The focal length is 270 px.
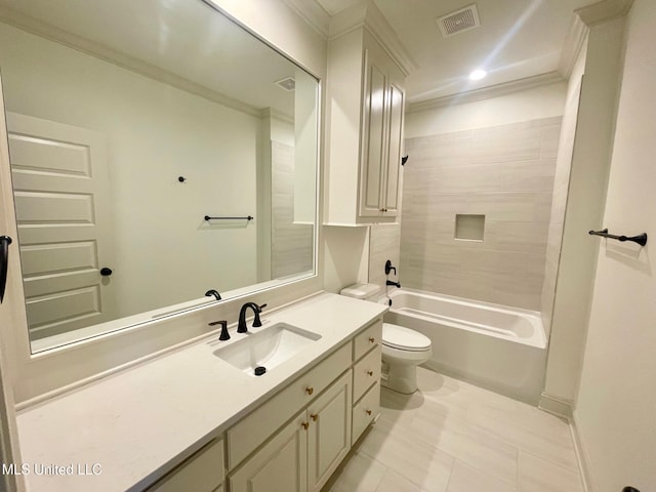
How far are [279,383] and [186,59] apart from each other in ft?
5.76

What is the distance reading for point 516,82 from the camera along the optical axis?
92.5 inches

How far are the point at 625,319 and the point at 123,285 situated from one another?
2.31 m

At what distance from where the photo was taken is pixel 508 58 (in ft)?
6.56

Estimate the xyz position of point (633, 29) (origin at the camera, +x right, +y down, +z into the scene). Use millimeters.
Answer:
(1524, -1080, 1332)

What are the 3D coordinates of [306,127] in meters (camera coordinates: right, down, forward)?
(-0.14, -0.79, 1.78)

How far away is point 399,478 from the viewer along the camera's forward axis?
4.66ft

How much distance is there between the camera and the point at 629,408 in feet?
3.33

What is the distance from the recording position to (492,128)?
2.54m

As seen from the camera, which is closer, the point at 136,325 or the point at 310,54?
the point at 136,325

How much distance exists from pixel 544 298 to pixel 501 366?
71cm

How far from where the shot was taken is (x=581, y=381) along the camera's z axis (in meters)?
1.65

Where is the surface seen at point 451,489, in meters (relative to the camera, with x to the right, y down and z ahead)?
(0.63, 1.24, 1.36)

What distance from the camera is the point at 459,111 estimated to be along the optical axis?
2.69 metres

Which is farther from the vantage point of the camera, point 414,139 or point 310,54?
point 414,139

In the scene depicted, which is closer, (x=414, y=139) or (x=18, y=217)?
(x=18, y=217)

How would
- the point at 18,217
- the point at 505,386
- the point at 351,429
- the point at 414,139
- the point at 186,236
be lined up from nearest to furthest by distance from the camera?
the point at 18,217 < the point at 351,429 < the point at 186,236 < the point at 505,386 < the point at 414,139

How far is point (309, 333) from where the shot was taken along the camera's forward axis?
51.8 inches

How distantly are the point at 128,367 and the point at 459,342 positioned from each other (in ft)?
7.42

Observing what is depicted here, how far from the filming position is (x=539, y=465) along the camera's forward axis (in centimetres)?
150

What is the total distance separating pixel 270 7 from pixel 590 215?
219 centimetres

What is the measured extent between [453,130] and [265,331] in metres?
2.67

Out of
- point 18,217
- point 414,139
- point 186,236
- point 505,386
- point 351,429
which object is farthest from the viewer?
point 414,139
